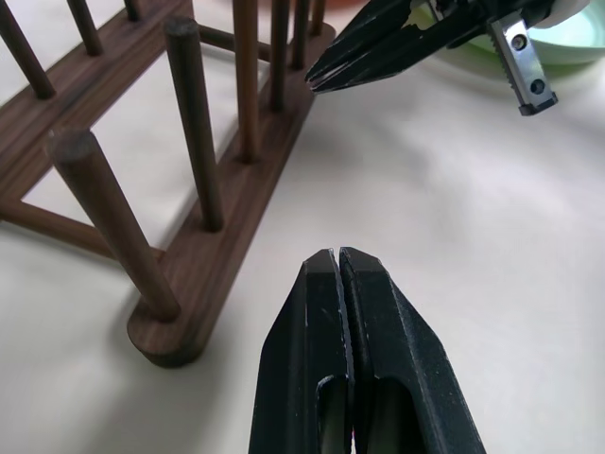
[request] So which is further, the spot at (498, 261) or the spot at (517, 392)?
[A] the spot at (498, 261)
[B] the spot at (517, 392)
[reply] A
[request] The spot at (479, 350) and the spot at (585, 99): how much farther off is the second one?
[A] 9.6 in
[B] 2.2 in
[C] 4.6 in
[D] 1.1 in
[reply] C
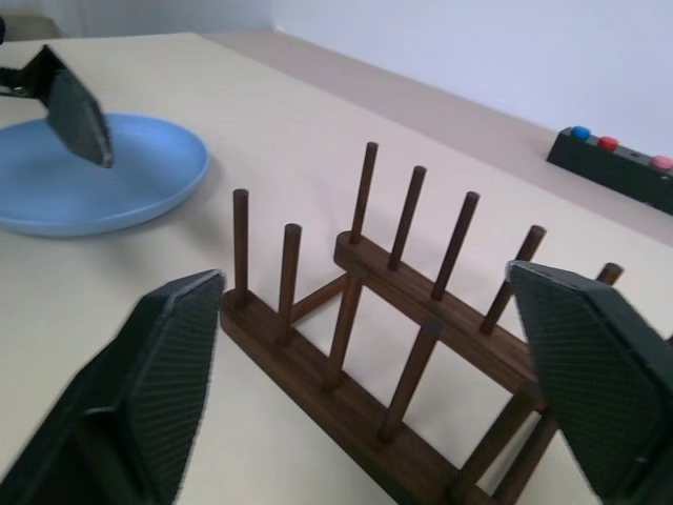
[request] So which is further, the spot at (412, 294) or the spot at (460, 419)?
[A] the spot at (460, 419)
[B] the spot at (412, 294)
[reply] B
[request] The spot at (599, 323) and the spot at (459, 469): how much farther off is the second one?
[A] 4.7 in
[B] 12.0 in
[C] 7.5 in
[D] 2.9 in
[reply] A
